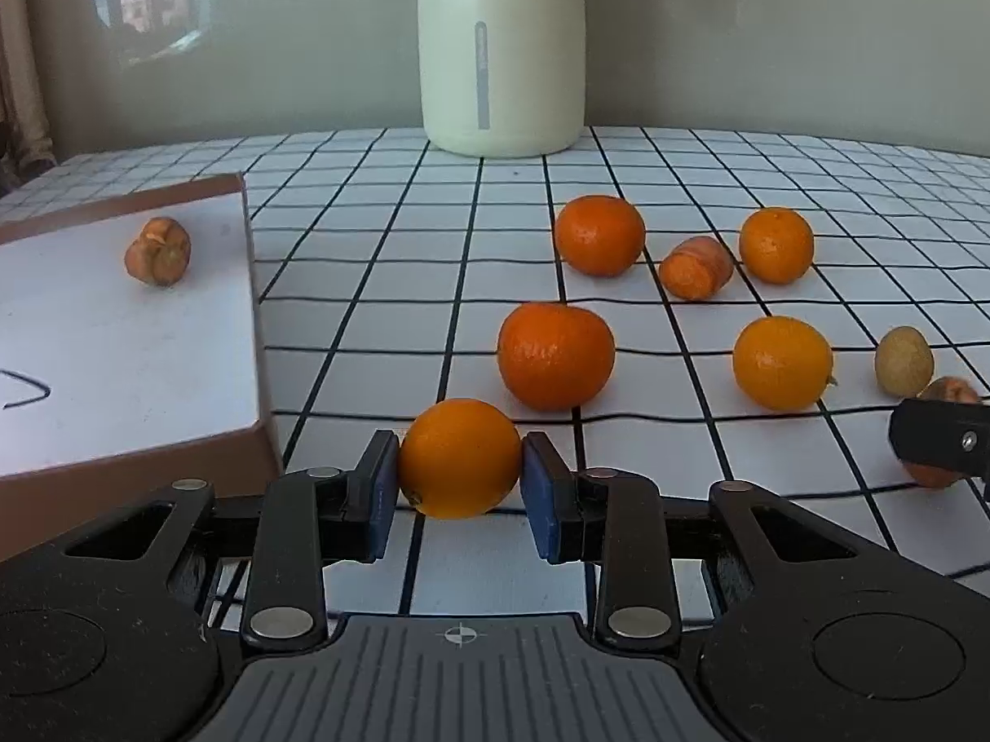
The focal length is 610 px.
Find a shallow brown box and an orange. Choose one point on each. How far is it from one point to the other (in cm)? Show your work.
Shallow brown box: pixel (2, 390), depth ≈ 21.2 cm
Orange: pixel (554, 349), depth ≈ 18.7 cm
Gap in the image plane ≈ 23.4 cm
Depth gap = 21.2 - 18.7 = 2.5 cm
Straight-line distance = √(gap in the image plane² + depth gap²) = √(23.4² + 2.5²) = 23.5 cm
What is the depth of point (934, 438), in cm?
11.8
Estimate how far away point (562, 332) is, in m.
0.190
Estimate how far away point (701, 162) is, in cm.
43.7
